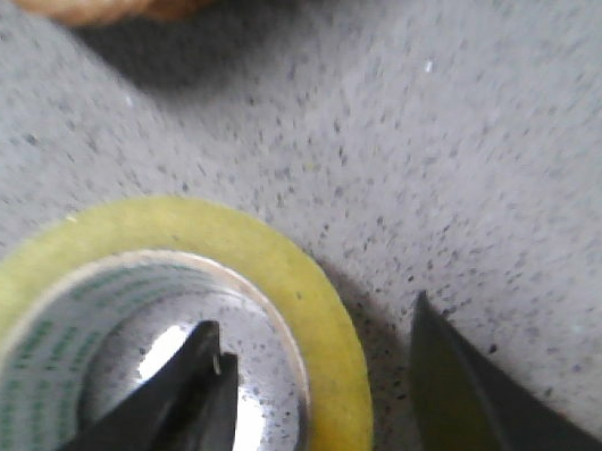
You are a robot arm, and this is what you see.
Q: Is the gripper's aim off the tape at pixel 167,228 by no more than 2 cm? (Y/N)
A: N.
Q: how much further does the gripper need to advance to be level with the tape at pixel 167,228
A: 3.6 cm.
